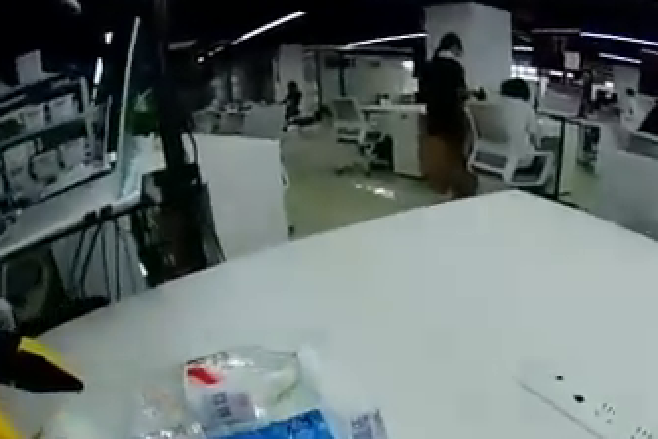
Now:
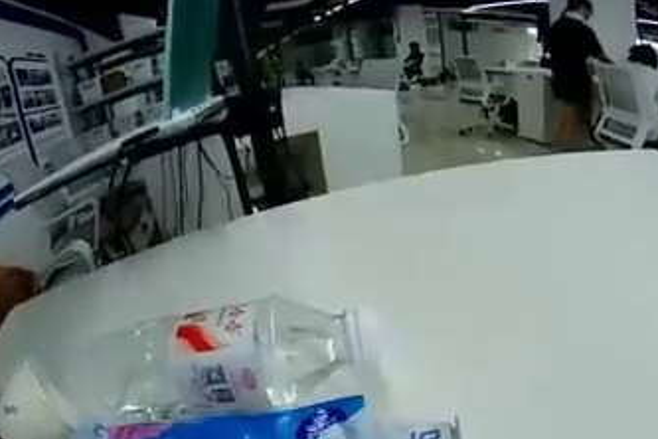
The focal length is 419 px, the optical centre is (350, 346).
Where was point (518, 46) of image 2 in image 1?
[394, 80]
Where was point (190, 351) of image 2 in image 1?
[201, 384]
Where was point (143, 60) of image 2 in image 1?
[36, 106]
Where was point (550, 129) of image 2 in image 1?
[424, 164]
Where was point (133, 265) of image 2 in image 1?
[91, 326]
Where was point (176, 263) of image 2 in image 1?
[131, 322]
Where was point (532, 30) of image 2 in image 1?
[408, 65]
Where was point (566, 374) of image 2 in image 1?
[441, 377]
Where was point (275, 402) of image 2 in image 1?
[257, 415]
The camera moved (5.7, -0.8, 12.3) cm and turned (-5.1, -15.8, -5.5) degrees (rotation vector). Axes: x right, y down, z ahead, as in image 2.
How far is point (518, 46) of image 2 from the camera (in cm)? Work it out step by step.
Match in image 1: (394, 80)
Lens distortion: too large to triangulate
Depth by eye ≈ 394.2 cm
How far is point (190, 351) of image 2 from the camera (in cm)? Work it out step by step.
Match in image 1: (201, 384)
Lens distortion: too large to triangulate
Depth by eye ≈ 21.0 cm
